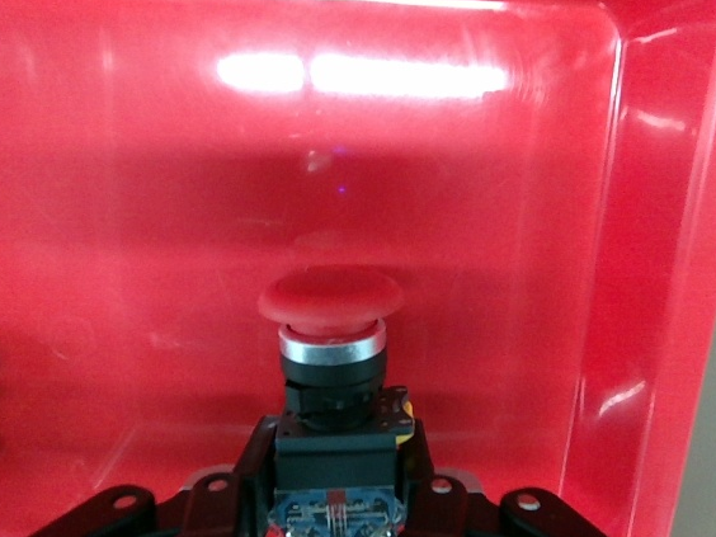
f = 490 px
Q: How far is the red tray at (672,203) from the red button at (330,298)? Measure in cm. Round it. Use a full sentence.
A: The 3D distance between the red tray at (672,203) and the red button at (330,298) comes to 10 centimetres.
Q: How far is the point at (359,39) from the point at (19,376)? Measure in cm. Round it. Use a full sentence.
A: The 3D distance between the point at (359,39) and the point at (19,376) comes to 16 centimetres.
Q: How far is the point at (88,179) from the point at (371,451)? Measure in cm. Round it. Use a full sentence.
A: The 3D distance between the point at (88,179) and the point at (371,451) comes to 12 centimetres.
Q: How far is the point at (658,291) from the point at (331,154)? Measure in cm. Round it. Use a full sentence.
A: The 3D distance between the point at (658,291) and the point at (331,154) comes to 11 centimetres.
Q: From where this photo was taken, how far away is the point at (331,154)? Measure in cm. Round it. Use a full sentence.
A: The estimated depth of the point at (331,154) from the camera is 15 centimetres.
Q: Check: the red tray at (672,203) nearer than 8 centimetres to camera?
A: No.
